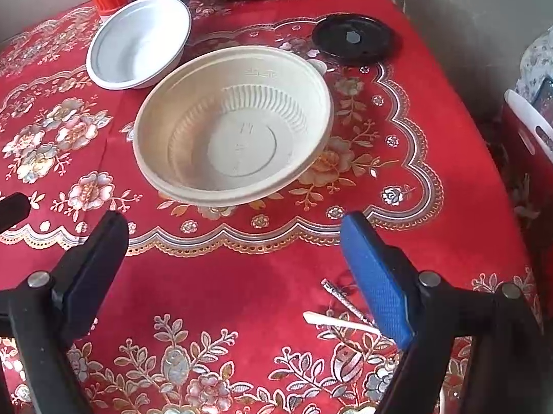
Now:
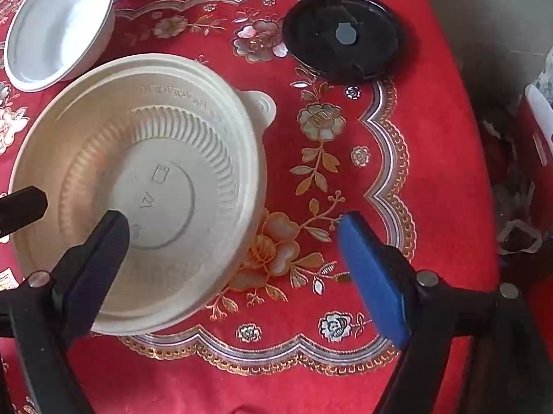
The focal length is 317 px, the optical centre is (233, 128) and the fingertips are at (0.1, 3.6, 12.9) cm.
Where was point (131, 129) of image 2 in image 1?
[217, 105]
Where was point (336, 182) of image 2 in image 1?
[367, 115]
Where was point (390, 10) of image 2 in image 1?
[380, 21]
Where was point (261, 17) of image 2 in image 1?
[293, 36]
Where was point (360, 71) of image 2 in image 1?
[367, 53]
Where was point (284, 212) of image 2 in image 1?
[338, 135]
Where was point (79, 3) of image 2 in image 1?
[152, 30]
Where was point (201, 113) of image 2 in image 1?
[274, 84]
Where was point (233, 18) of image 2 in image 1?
[273, 39]
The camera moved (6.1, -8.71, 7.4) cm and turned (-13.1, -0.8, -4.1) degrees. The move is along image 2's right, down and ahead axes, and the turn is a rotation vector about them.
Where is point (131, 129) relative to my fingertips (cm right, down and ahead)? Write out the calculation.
Same point in image 1: (217, 105)
Lens distortion: small
Without the rotation = (217, 105) rotated by (13.1, 0.8, 4.1) degrees = (225, 29)
Disparity in y = 29 - 129 = -100 px
Pixels from centre = 29 - 128 = -99 px
Depth = (focal length × move down - pixels from centre × move ahead) / disparity = (317 × (-8.71) - (-99) × 7.4) / (-100) = (-2761.07 - (-732.6)) / (-100) = -2028.47 / (-100) = 20.3 cm
Right of the camera ≈ -6.8 cm
Down from the camera ≈ 0.0 cm
From the fingertips = (right, down, depth) - fingertips = (-6.8, 0.0, 20.3) - (0.1, 3.6, 12.9) = (-6.9, -3.6, 7.4) cm
Would closing now pinch that exact spot? no
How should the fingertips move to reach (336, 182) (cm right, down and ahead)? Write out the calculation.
Same point in image 1: (367, 115)
Lens distortion: small
Without the rotation = (367, 115) rotated by (13.1, 0.8, 4.1) degrees = (380, 51)
Disparity in y = 51 - 182 = -131 px
Pixels from centre = 51 - 128 = -77 px
Depth = (focal length × move down - pixels from centre × move ahead) / disparity = (317 × (-8.71) - (-77) × 7.4) / (-131) = (-2761.07 - (-569.8)) / (-131) = -2191.27 / (-131) = 16.7 cm
Right of the camera ≈ 5.7 cm
Down from the camera ≈ 3.0 cm
From the fingertips = (right, down, depth) - fingertips = (5.7, 3.0, 16.7) - (0.1, 3.6, 12.9) = (5.6, -0.6, 3.8) cm
Would closing now pinch that exact spot? no
